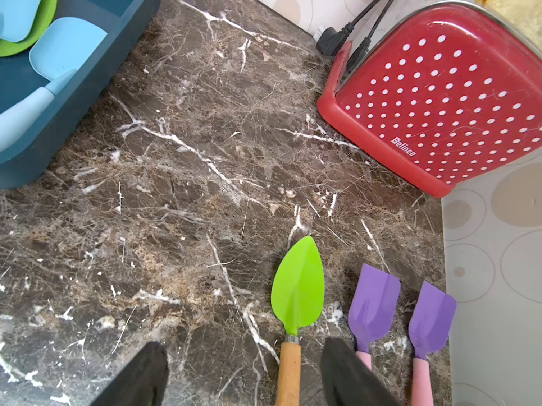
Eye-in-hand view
Would lining up on the purple shovel near x=374, y=303 mean heading right? Reply YES or NO.
Answer: YES
Would lining up on the wooden handle near x=290, y=355 mean heading right? Reply YES or NO.
Answer: YES
Looking at this wrist-camera photo, should the end effector go up or down to be pointed right at the wooden handle near x=290, y=355?
Answer: Down
What is the forward (approach-axis) distance from the jaw tips to the purple shovel near x=374, y=303? (in meters) A rough figure will do.
Answer: 0.17 m
